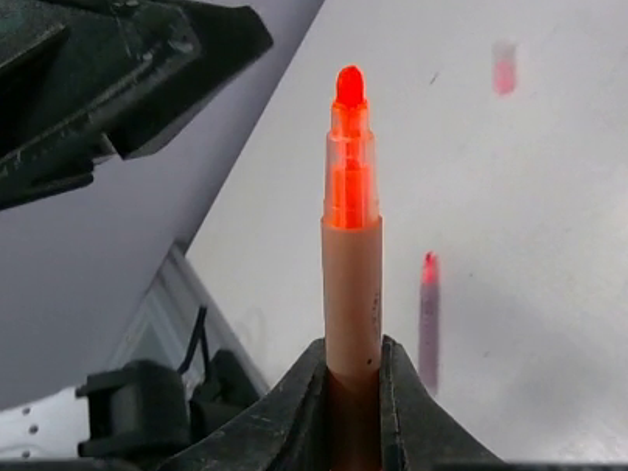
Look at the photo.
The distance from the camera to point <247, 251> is 0.652 m.
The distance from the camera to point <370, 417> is 0.121 m.
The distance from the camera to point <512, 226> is 0.414 m.
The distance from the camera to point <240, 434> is 0.089 m.
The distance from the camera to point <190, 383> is 0.651 m.
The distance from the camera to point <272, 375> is 0.561 m.
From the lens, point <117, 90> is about 0.173 m away.
